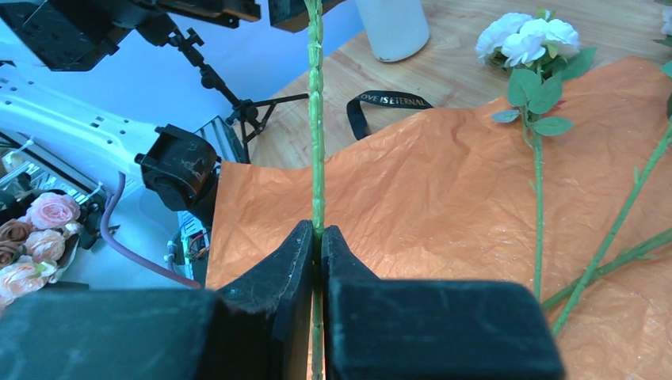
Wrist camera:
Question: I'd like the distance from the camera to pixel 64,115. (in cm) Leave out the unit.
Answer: 38.4

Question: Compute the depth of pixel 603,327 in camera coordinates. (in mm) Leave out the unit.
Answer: 245

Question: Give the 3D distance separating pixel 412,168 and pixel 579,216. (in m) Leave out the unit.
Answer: 0.166

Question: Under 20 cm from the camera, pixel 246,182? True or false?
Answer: False.

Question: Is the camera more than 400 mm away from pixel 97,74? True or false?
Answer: True.

